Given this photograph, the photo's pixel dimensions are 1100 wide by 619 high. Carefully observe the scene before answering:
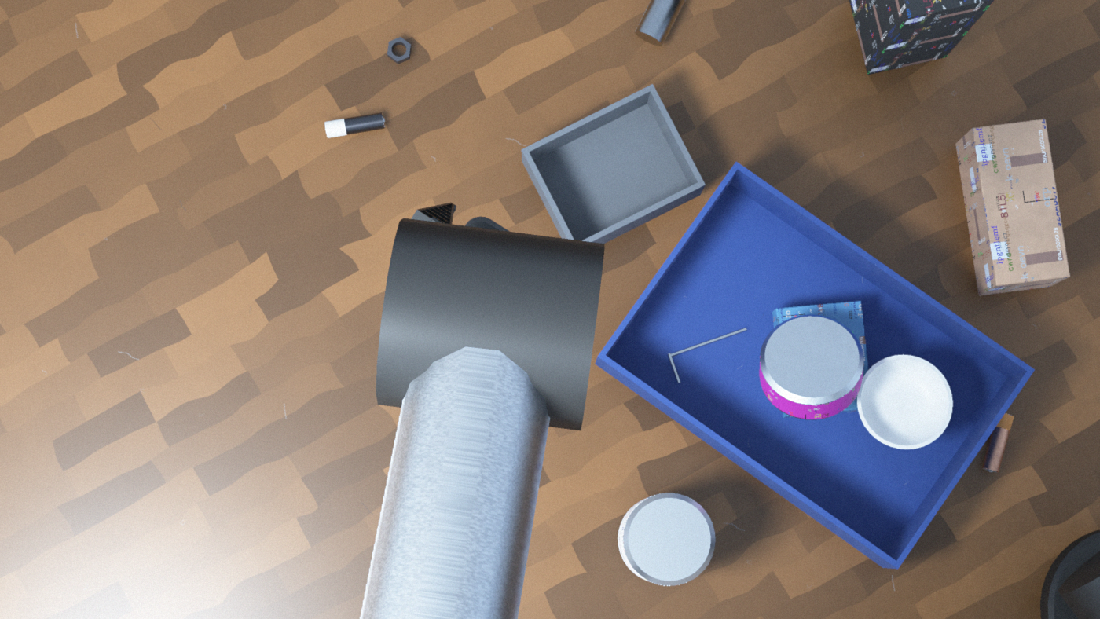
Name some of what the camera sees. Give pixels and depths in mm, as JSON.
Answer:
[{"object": "hex key", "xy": [698, 346], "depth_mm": 1795}, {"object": "bin", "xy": [613, 170], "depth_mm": 1814}]

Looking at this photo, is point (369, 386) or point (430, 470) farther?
point (369, 386)

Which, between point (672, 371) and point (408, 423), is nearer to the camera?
point (408, 423)

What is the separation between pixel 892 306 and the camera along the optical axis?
180.3 cm

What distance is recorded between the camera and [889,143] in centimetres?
182.2

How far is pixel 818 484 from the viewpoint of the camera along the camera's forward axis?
1.79 meters

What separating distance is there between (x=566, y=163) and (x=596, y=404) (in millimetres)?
211

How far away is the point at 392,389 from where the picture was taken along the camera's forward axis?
1.17 m

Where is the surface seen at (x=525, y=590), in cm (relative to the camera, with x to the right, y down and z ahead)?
(-2.1, 23.8, 177.8)

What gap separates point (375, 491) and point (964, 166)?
0.58 meters

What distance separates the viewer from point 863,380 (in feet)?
5.73

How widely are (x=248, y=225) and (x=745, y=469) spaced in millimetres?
476

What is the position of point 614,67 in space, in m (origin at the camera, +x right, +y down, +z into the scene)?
(0.056, -0.211, 1.827)

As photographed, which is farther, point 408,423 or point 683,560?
point 683,560

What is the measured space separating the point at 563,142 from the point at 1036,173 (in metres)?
0.40

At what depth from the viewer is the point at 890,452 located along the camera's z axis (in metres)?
1.79

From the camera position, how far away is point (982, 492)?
70.45 inches

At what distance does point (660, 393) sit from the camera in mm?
1794
